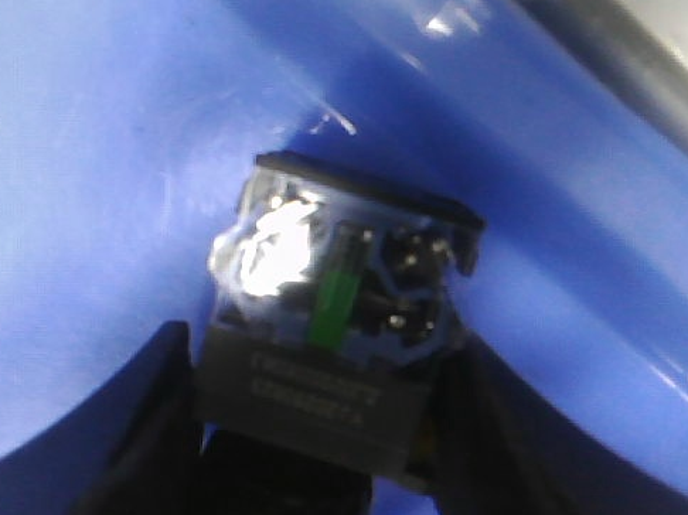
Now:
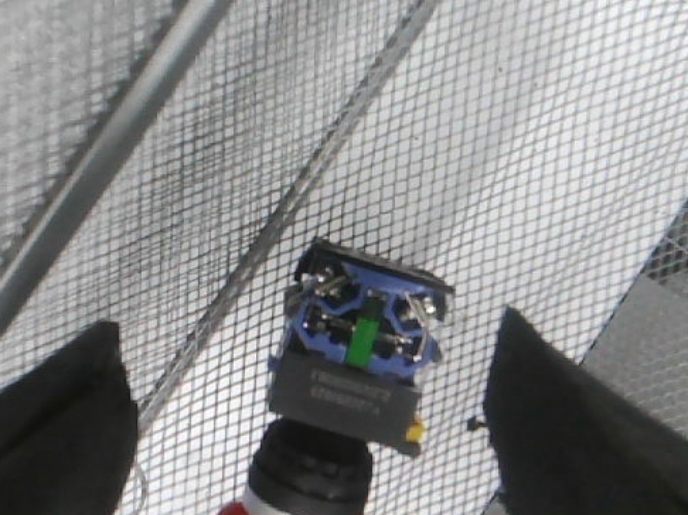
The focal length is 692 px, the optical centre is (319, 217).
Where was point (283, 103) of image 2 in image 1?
out of view
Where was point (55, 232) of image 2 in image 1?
moved
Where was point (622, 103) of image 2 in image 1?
out of view
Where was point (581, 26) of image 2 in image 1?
out of view
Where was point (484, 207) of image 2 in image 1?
out of view
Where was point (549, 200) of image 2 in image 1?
out of view
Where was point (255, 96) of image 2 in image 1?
out of view
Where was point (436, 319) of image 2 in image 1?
moved
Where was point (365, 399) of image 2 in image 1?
moved
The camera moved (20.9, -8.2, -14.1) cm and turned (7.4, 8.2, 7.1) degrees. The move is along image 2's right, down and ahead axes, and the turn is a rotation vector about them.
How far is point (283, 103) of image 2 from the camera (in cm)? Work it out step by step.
Same point in image 1: out of view, so can't triangulate
Depth ≈ 26.6 cm
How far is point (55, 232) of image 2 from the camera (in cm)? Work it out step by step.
Same point in image 1: it moved, so can't triangulate
Depth ≈ 11.1 cm
